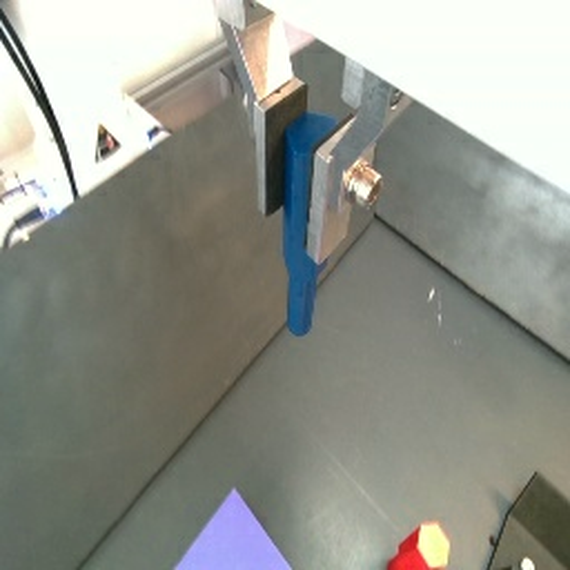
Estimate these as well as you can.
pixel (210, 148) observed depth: 0.38 meters
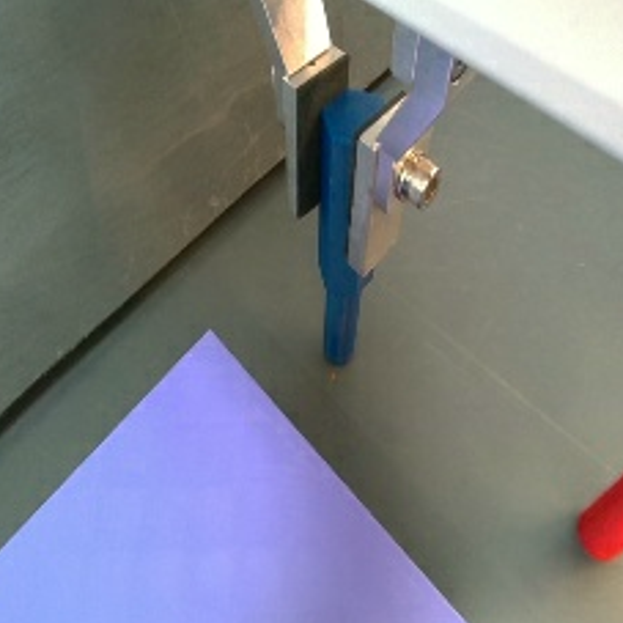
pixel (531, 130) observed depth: 0.29 meters
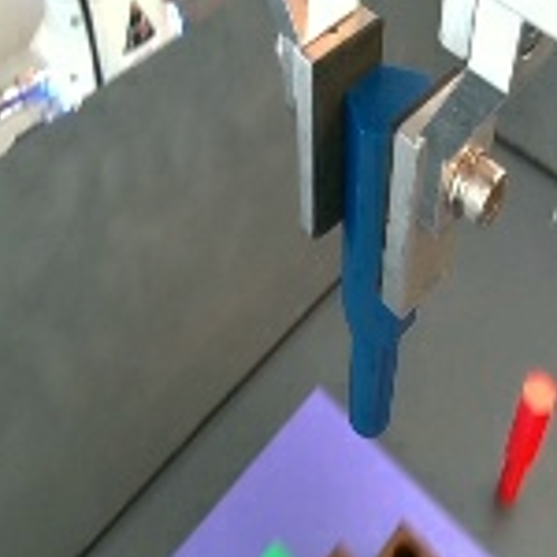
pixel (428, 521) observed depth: 0.37 meters
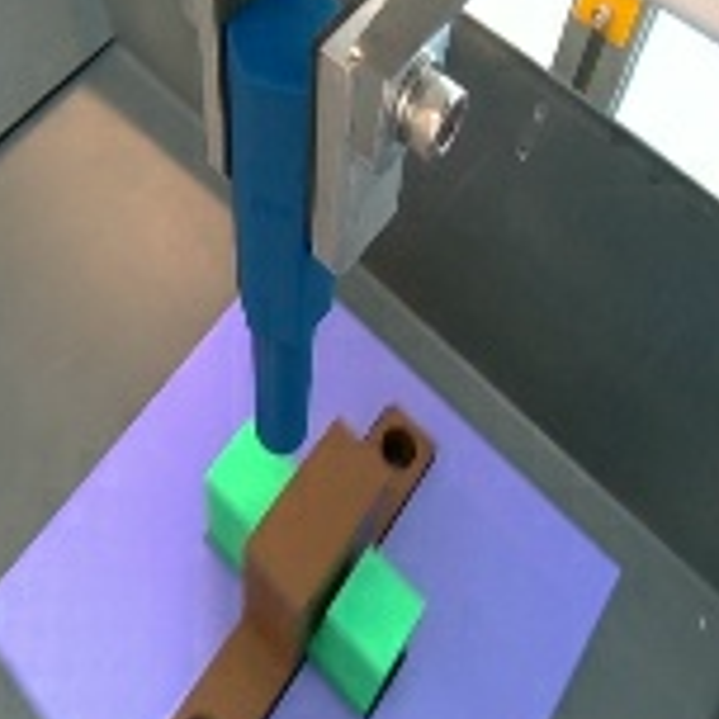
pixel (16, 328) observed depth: 0.46 meters
